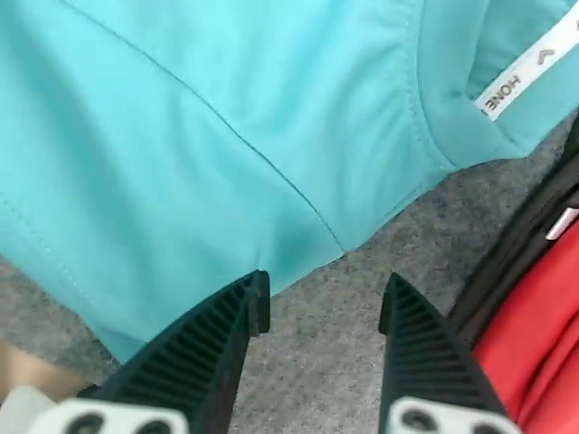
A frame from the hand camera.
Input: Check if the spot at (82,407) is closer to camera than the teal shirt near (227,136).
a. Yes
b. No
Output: a. Yes
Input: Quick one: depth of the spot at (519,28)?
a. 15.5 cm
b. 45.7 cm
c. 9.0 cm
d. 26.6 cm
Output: a. 15.5 cm
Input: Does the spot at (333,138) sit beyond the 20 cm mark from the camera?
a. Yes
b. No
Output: b. No
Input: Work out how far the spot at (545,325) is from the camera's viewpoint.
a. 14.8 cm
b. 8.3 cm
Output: a. 14.8 cm
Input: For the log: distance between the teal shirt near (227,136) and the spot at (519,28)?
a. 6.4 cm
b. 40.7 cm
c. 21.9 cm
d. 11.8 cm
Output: d. 11.8 cm
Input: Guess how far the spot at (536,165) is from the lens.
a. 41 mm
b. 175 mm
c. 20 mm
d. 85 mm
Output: b. 175 mm
